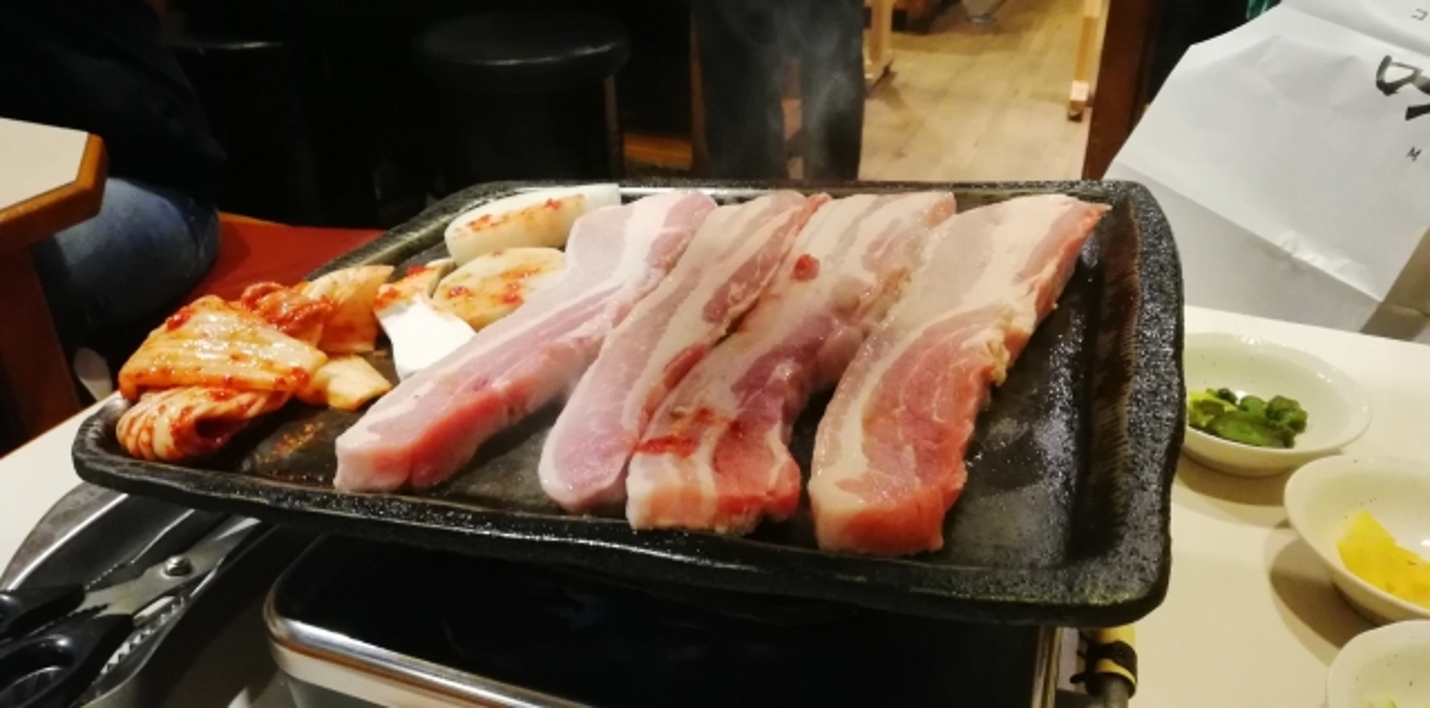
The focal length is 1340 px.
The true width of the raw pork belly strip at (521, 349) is 0.040 m.
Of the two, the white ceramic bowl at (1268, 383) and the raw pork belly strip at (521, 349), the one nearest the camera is the raw pork belly strip.
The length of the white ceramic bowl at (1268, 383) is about 0.090 m.
